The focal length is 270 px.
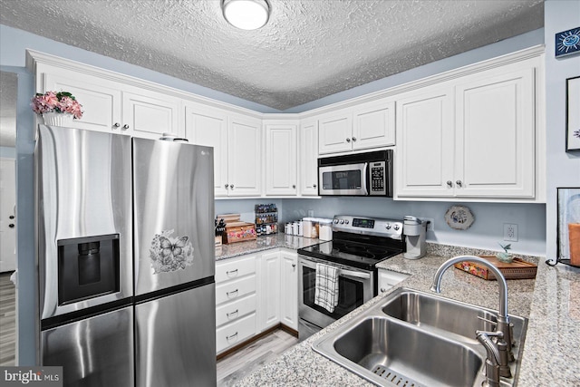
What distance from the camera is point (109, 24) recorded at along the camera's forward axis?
1758 mm

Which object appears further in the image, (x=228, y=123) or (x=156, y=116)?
(x=228, y=123)

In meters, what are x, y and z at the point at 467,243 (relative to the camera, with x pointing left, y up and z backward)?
(-1.41, -0.40, -2.13)

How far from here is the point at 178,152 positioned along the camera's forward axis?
177cm

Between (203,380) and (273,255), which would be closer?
(203,380)

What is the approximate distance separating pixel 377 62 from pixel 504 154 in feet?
4.03

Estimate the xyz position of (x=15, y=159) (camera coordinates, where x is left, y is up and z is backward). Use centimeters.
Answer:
(185, 23, -181)

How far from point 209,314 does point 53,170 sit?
1316 mm

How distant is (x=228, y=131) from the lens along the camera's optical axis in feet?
8.82

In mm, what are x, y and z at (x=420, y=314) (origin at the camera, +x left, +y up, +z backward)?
(-692, -637, -1413)

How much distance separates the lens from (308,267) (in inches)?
95.7

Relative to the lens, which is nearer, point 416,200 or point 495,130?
point 495,130

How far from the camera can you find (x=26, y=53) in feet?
5.67

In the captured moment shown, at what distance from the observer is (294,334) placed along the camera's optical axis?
8.59 ft

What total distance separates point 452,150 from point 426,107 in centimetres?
39

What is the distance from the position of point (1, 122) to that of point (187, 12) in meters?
1.54

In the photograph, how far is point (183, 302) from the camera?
5.90 ft

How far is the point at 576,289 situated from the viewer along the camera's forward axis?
1126mm

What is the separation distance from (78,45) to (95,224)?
4.96 feet

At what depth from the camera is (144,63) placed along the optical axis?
7.60 feet

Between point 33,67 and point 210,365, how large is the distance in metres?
2.33

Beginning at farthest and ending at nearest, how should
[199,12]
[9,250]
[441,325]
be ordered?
[9,250], [199,12], [441,325]

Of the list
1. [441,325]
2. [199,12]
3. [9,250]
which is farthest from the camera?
[9,250]
